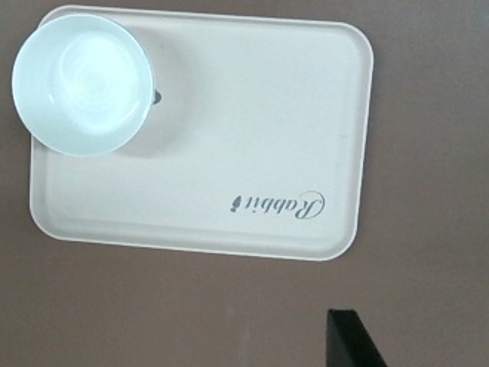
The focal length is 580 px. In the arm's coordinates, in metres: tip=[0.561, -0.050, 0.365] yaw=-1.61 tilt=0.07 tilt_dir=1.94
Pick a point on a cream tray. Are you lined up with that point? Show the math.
Cream tray: at (280, 114)
Spot straight below the gripper: (211, 126)
Gap right in the image ≈ 0.063 m
Gap up in the image ≈ 0.010 m
Image right, in the arm's axes = (cos(yaw), sin(yaw)) = (cos(-1.61), sin(-1.61)) = (-0.039, -0.999)
Image up, in the arm's axes = (-sin(yaw), cos(yaw)) = (0.999, -0.039)
Move = gap right × image right + gap up × image up = 0.063 × (-0.039, -0.999) + 0.010 × (0.999, -0.039) = (0.008, -0.063) m
Target = tip + move = (0.561, -0.050) + (0.008, -0.063) = (0.569, -0.113) m
Distance to move = √(0.008² + (-0.063)²) = 0.064 m
Lined up (within 0.02 m)? 0.064 ≥ 0.02, so no
